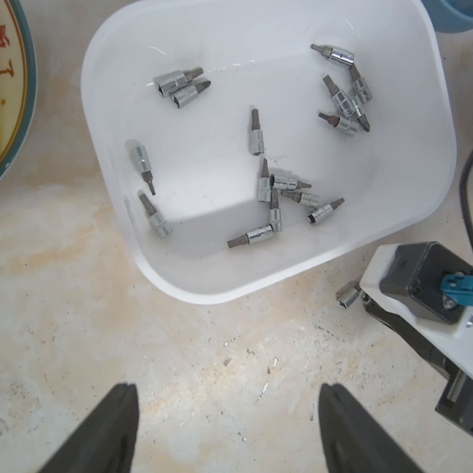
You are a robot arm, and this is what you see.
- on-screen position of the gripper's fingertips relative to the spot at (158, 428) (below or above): above
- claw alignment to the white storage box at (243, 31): 18 mm to the right, 105 mm up
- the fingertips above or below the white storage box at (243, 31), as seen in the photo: below
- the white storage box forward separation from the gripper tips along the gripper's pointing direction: 169 mm
